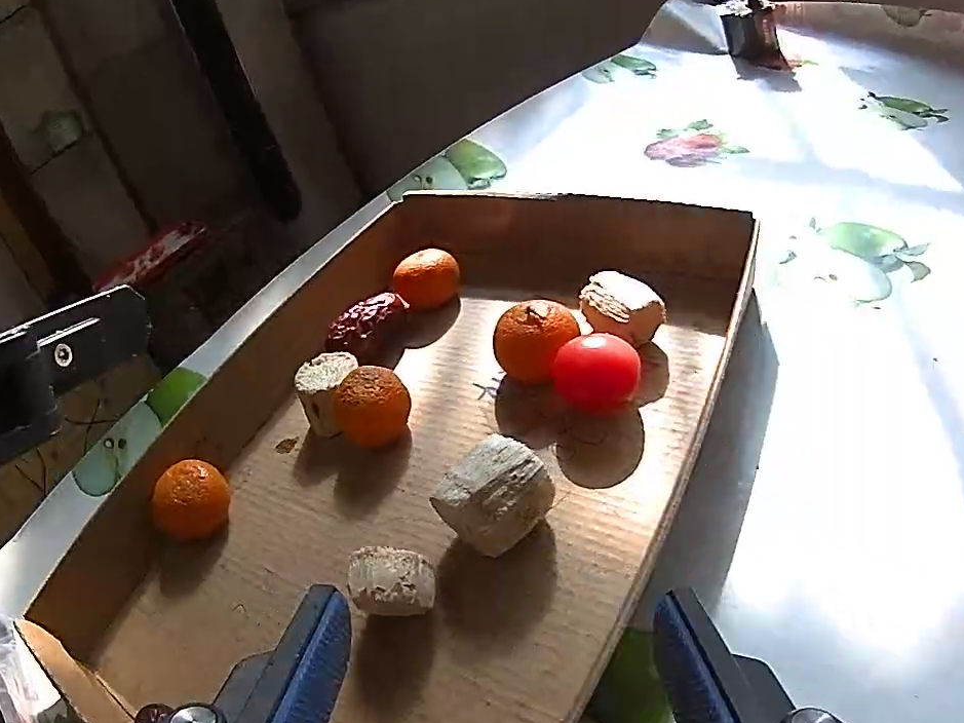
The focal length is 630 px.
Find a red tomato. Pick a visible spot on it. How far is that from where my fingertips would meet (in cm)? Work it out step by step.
Where the fingertips would meet: at (503, 607), depth ≈ 12.9 cm
Red tomato: at (596, 371), depth ≈ 22.2 cm
Forward = object depth - fingertip depth = 22.2 - 12.9 = 9.3 cm
Right of the fingertips ≈ 3.4 cm
Down from the fingertips ≈ -5.9 cm
Straight-line distance = sqrt(forward^2 + right^2 + down^2) = sqrt(9.3^2 + 3.4^2 + (-5.9)^2) = 11.5 cm
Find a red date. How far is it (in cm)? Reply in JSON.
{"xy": [362, 325], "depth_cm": 28.0}
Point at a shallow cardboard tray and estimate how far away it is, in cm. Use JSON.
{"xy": [459, 705], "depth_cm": 17.3}
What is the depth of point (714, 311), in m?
0.26
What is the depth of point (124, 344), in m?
0.13
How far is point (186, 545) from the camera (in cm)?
24.5
